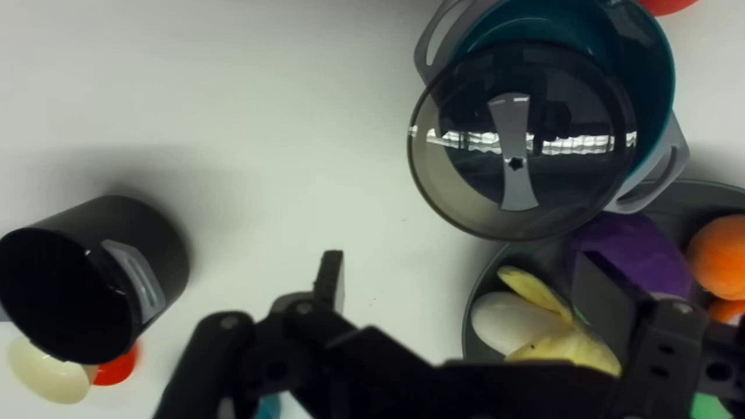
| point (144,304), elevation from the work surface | 8.7 centimeters. |
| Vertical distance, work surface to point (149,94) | 0.0 centimeters. |
